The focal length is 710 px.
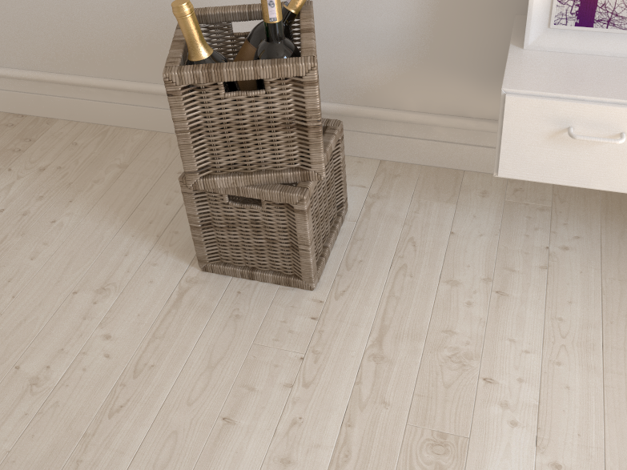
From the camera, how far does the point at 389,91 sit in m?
1.75

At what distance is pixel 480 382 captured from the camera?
136 centimetres

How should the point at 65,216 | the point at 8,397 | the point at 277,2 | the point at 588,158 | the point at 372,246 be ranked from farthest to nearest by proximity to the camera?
the point at 65,216 → the point at 372,246 → the point at 8,397 → the point at 588,158 → the point at 277,2

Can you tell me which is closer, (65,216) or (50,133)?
(65,216)

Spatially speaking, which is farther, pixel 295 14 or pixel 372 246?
pixel 372 246

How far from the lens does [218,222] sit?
5.00ft

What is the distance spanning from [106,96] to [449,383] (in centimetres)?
129

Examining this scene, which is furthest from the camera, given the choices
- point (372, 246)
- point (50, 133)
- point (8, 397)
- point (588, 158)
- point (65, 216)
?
point (50, 133)

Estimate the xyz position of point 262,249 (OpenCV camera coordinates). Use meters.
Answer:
(-0.11, 0.03, 1.54)

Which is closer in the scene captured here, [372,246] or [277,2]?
[277,2]

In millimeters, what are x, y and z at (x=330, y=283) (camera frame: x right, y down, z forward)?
(37, 103, 1572)

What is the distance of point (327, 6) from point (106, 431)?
103cm

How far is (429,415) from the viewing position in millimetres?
1315

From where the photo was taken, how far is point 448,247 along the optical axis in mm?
1623

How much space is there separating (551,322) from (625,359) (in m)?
0.15

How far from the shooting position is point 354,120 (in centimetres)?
183

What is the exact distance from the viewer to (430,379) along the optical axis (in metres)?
1.37

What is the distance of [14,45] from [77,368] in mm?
1071

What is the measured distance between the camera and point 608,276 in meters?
1.52

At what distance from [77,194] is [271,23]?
0.88 meters

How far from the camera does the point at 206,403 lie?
1.37 meters

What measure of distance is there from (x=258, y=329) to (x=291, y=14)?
65 centimetres

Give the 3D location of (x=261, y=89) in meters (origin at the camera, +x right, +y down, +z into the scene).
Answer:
(-0.10, -0.27, 1.31)
